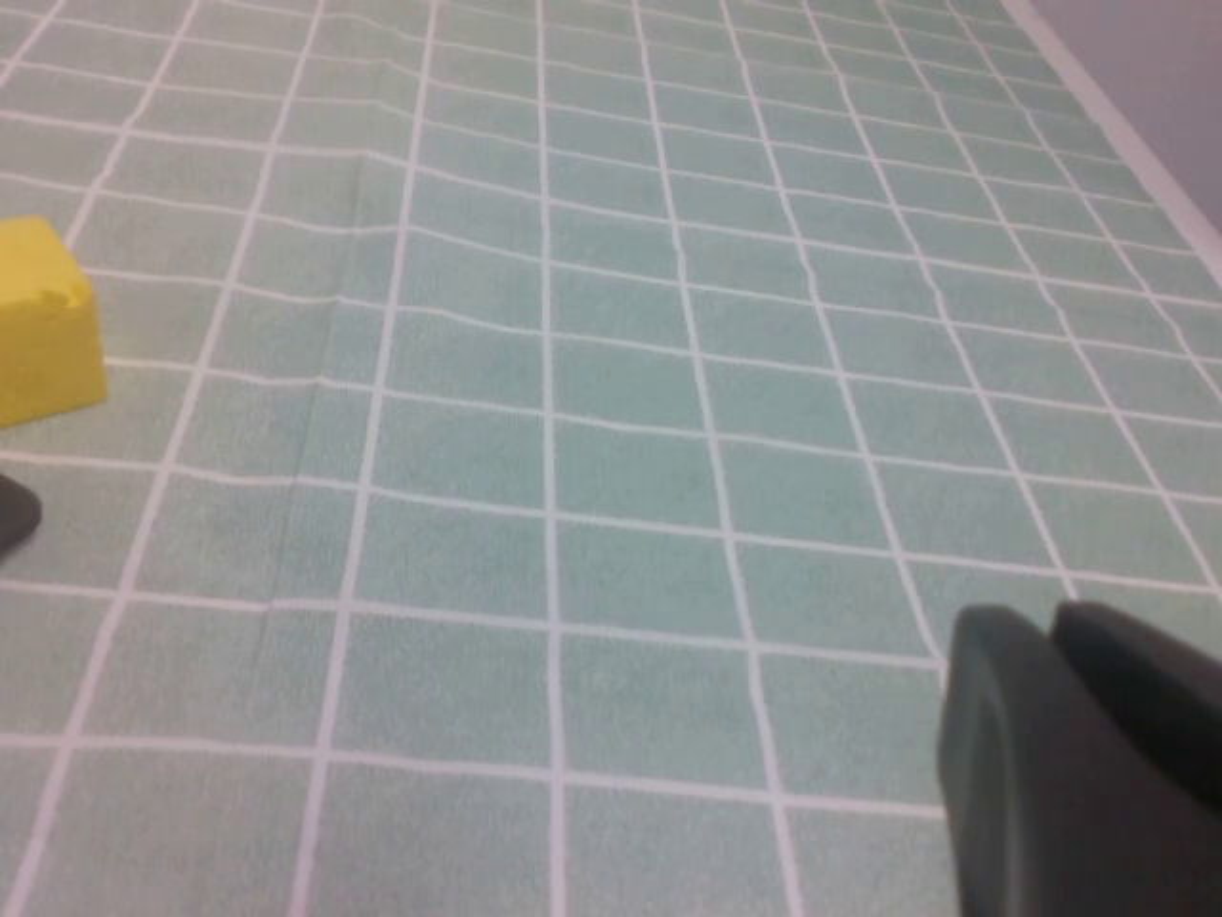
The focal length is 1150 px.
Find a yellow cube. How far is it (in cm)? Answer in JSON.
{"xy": [41, 342], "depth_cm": 29.6}
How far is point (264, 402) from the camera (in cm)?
33.3
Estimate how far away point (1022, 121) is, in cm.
61.2
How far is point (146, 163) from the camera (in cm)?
41.1
